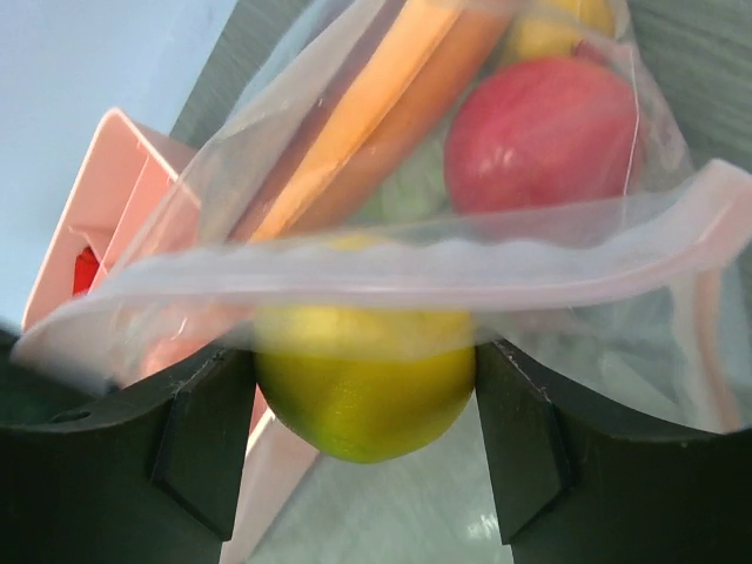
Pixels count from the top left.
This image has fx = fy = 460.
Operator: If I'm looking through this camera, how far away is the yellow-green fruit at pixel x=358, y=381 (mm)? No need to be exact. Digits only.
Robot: 118
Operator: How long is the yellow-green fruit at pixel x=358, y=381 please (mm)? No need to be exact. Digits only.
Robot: 61
